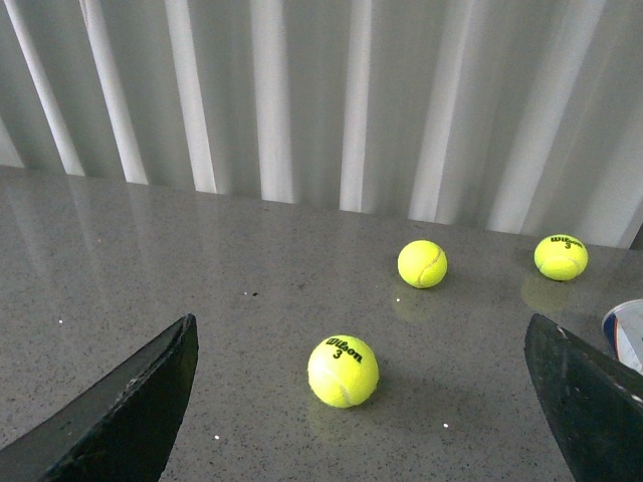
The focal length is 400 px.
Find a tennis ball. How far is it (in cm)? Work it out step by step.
Location: (343, 364)
Opposite edges: (343, 335), (343, 407)
Span in pixels = 407 - 335 = 72 px
Real span ≈ 6.4 cm
Distance from the camera = focal length * real span / span in pixels = 400 * 6.4 / 72 = 35.6 cm
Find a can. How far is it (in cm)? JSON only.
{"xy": [624, 320], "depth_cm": 39.9}
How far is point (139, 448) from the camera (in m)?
0.07
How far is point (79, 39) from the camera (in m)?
0.70
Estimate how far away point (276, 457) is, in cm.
34.2
